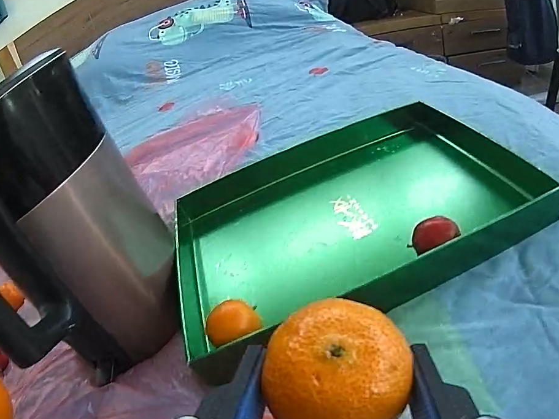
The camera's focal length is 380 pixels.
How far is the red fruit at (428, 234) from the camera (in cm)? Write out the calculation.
Real size: about 3.3 cm
Opposite edges: (411, 243), (454, 221)
Apparent size = sqrt((454 - 411)^2 + (243 - 221)^2) = 48 px
Distance = focal length * real size / apparent size = 380 * 3.3 / 48 = 26.1 cm
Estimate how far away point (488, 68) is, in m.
1.55
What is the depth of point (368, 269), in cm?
28.1
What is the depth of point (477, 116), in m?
0.41
